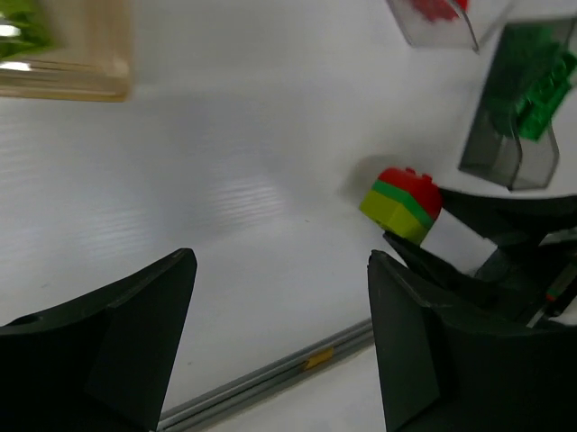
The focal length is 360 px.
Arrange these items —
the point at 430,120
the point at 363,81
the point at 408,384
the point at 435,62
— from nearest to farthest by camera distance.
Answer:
the point at 408,384 < the point at 363,81 < the point at 435,62 < the point at 430,120

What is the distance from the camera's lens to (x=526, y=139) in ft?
1.304

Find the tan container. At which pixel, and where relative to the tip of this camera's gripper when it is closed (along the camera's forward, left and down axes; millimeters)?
[64,62], offset (35, 112, -99)

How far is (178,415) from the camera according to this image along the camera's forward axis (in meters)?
0.326

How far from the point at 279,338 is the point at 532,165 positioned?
13.29 inches

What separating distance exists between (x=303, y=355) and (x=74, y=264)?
0.253 meters

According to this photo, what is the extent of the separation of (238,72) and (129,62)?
6.7cm

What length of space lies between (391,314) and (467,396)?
0.144 feet

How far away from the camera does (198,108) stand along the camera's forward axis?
0.752 ft

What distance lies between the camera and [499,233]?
0.275 meters

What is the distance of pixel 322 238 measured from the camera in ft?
1.088

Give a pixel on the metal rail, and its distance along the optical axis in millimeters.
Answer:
[270, 382], 376 millimeters

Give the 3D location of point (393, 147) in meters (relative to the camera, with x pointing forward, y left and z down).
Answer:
(0.333, -0.099, -0.068)

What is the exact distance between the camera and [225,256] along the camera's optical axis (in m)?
0.284

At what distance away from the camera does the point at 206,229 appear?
0.266 meters

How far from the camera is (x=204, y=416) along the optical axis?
0.342m

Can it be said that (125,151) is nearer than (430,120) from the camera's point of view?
Yes

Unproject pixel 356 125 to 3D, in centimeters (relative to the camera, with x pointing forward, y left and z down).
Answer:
(30.0, -5.8, -8.0)

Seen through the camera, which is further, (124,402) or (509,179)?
(509,179)
